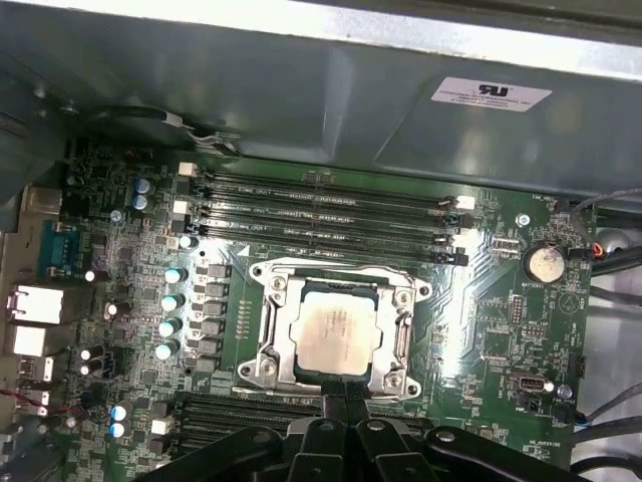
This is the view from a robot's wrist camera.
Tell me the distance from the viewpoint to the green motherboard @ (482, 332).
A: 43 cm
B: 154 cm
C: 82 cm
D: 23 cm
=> D
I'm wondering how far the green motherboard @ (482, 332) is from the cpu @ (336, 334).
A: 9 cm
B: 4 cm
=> A
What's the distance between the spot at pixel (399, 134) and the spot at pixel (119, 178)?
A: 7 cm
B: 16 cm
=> B
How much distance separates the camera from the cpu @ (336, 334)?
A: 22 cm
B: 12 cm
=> A
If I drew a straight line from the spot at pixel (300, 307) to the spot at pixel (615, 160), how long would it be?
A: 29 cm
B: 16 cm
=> B
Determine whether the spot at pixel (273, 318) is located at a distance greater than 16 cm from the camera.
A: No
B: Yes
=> B
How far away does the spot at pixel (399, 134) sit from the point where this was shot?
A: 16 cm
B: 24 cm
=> A
